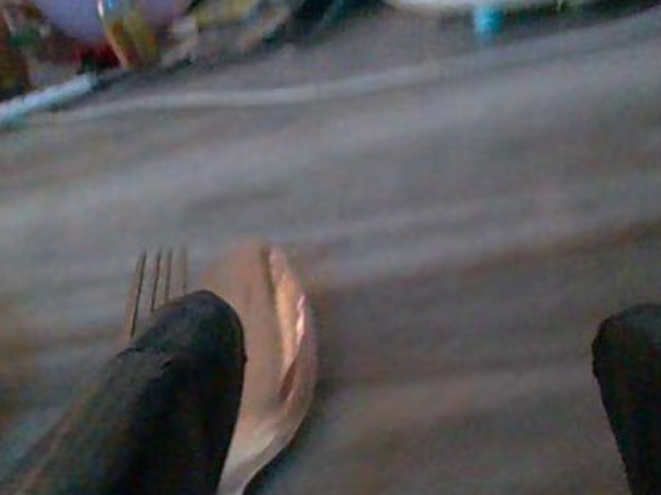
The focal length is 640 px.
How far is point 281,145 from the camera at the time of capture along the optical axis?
0.256m

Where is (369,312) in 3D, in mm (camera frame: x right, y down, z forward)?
(9, 16, 152)

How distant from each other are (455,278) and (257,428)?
5.9 cm

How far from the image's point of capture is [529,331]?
0.131 m

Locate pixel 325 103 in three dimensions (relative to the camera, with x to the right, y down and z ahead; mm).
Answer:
(-2, -61, 276)

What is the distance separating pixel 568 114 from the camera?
0.667ft

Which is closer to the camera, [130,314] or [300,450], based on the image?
[300,450]

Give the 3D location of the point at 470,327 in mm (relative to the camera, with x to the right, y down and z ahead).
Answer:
(31, 17, 138)

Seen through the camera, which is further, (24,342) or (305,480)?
(24,342)

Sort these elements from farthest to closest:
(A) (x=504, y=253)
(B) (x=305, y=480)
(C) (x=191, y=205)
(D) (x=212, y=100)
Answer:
(D) (x=212, y=100), (C) (x=191, y=205), (A) (x=504, y=253), (B) (x=305, y=480)

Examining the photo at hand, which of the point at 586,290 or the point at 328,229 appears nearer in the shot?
the point at 586,290

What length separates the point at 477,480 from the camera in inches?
4.18

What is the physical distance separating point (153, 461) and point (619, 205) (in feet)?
0.434

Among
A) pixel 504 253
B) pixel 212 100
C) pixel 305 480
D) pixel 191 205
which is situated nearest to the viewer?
pixel 305 480

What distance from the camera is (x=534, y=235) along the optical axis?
15.7 centimetres

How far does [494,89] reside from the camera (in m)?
0.235

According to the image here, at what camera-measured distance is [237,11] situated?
42.7 centimetres

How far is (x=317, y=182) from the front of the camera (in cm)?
22.0

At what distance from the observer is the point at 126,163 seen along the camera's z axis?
11.62 inches

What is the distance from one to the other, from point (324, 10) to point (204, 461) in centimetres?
35.3

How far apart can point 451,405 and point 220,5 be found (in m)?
0.383

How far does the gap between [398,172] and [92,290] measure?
10.3 cm

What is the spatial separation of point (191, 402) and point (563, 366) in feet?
0.247
